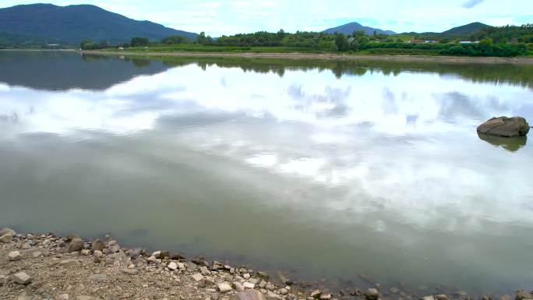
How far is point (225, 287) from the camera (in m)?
7.352
